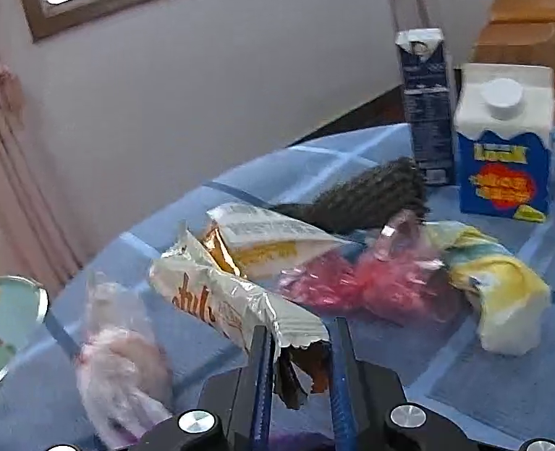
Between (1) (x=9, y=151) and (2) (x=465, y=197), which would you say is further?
(1) (x=9, y=151)

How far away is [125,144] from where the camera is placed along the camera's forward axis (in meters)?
1.450

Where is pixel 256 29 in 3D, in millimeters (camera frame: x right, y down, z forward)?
(-91, -807, 1716)

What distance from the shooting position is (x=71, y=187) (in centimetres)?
134.1

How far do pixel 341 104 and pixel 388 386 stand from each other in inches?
87.75

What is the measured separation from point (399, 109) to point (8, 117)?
6.809ft

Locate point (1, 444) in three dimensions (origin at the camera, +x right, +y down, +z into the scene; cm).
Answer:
(-16.4, 12.9, 20.3)

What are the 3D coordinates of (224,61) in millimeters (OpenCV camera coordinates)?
(-208, -634, 1649)

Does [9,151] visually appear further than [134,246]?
Yes

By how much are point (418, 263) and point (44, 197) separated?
1196 millimetres

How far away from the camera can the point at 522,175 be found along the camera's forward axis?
294mm

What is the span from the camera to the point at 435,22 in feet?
7.710

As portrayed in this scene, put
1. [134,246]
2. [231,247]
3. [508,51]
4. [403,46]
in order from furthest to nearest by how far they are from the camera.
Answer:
[508,51]
[134,246]
[403,46]
[231,247]

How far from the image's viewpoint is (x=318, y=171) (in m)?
0.444

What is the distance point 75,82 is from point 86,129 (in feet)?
0.523

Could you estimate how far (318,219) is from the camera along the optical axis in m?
0.291

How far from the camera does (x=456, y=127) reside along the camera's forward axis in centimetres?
30.5

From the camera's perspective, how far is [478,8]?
84.15 inches

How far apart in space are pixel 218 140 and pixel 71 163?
23.78 inches

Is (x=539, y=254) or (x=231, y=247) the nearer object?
(x=231, y=247)

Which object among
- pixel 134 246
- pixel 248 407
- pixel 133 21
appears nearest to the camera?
pixel 248 407

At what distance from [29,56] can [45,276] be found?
0.667 metres

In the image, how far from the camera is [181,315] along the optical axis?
303mm
